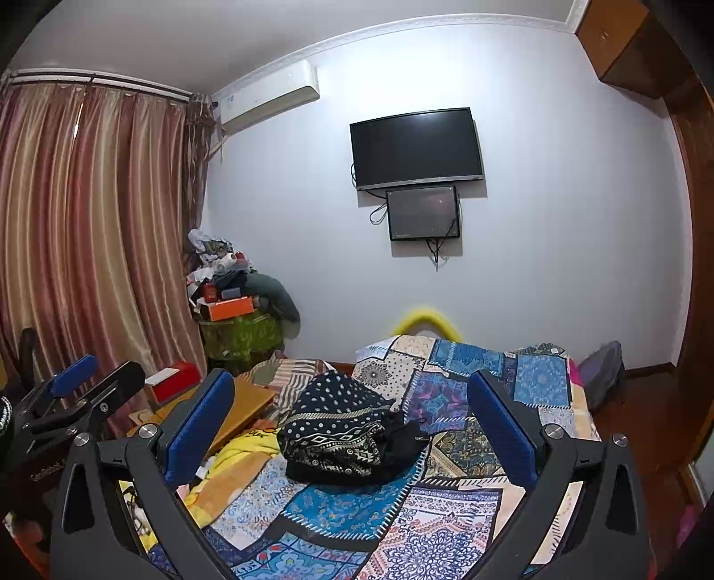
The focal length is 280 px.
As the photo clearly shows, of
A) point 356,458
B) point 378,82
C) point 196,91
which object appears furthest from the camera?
point 196,91

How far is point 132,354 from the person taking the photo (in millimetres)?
1255

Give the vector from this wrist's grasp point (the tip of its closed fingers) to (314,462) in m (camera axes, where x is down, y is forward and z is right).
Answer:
(0.283, 0.324, -0.067)

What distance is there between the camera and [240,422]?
75.9 centimetres

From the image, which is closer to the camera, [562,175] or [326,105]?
[562,175]

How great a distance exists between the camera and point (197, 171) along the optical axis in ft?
5.87

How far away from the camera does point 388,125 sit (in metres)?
1.34

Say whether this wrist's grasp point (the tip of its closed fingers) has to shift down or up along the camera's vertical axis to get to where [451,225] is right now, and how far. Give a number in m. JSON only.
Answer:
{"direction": "up", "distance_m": 0.404}

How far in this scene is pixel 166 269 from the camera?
154.9 centimetres

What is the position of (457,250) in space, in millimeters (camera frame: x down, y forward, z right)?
(-253, 1436, 606)

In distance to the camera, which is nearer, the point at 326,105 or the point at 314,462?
the point at 314,462

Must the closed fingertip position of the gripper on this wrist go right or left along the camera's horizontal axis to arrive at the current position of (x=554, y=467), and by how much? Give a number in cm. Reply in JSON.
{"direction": "right", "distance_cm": 5.2}

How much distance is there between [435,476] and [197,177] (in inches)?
91.67

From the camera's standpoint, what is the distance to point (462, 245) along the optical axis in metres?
1.42

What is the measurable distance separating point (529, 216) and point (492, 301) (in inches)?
21.03

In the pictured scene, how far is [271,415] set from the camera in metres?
0.90

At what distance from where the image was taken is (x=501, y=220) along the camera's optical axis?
1303 millimetres

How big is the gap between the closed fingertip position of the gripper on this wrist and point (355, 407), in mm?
485

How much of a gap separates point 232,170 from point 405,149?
1341 millimetres

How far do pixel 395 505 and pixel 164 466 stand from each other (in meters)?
0.46

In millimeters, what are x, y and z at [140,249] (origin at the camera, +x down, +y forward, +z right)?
(-293, 1375, -1333)

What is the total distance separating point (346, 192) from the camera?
5.244 feet

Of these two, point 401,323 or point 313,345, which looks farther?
point 313,345

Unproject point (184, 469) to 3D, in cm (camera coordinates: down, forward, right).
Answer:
(6.0, 6.9, -5.7)

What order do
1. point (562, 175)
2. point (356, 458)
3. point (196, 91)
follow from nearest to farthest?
point (356, 458)
point (562, 175)
point (196, 91)

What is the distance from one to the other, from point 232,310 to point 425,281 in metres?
1.14

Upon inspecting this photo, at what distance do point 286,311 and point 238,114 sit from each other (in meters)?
1.51
